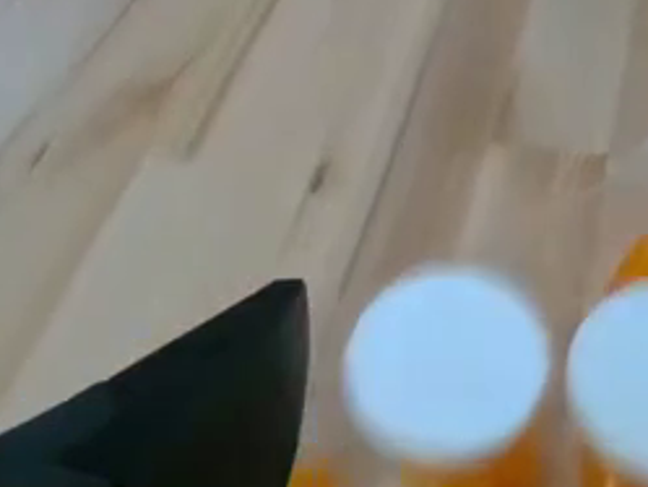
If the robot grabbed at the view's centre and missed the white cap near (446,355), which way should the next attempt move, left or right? right
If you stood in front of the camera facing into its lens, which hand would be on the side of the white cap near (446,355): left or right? left
